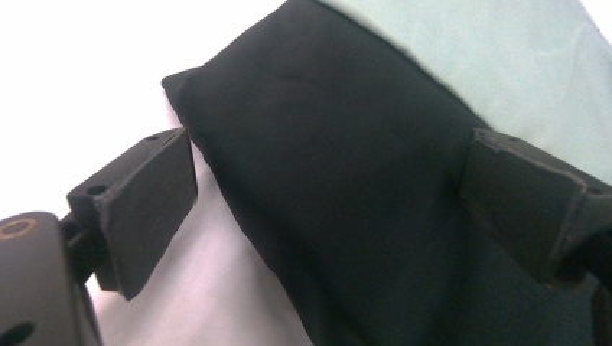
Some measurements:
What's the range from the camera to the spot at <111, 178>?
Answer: 6 centimetres
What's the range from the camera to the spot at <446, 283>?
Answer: 9 centimetres
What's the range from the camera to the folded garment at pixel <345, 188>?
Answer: 9 centimetres
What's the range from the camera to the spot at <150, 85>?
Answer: 12 centimetres
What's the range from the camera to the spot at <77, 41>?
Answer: 12 centimetres
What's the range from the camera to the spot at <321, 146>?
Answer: 9 centimetres
